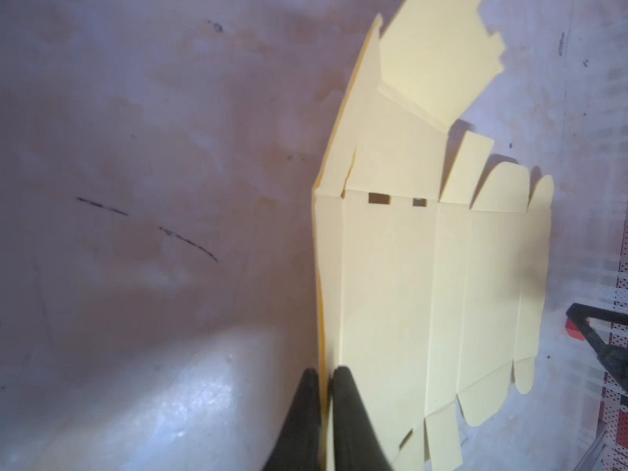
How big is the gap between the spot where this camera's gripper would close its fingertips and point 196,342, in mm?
53

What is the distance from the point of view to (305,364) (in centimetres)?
13.5

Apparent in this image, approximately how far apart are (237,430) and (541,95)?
34.8 cm

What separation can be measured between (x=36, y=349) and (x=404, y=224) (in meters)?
0.152

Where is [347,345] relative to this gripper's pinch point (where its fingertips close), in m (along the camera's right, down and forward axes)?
(0.013, 0.002, 0.039)

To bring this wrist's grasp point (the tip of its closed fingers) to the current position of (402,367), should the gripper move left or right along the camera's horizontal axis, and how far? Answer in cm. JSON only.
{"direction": "right", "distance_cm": 5.0}

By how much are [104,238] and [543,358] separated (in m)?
0.428

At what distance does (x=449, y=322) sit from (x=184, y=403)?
0.164m

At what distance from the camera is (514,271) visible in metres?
0.234

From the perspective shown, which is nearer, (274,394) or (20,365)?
(20,365)

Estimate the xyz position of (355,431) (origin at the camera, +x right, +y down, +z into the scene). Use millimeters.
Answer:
(11, 45, 66)

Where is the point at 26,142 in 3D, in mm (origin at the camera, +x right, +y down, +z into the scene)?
(-83, -25, 80)

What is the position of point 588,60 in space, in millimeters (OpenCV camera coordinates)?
(327, -195, 297)

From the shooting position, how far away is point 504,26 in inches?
7.79

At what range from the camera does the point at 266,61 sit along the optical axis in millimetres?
111

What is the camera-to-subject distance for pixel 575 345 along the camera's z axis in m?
0.369

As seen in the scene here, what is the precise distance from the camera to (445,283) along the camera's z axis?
0.571 feet

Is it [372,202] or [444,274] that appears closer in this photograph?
[372,202]

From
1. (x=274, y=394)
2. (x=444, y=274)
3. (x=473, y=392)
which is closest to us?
(x=274, y=394)

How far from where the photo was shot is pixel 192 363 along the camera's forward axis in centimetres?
10.9

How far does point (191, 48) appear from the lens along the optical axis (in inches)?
3.84

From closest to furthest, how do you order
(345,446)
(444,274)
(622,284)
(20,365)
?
(345,446)
(20,365)
(444,274)
(622,284)

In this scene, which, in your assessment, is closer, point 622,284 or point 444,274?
point 444,274

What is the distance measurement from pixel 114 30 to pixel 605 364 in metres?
0.320

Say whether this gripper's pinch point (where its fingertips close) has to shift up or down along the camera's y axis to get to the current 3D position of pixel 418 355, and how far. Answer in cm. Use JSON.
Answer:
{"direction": "down", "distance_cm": 2.1}

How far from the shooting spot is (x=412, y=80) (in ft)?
0.411

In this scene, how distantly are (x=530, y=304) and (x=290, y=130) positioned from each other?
0.293 meters
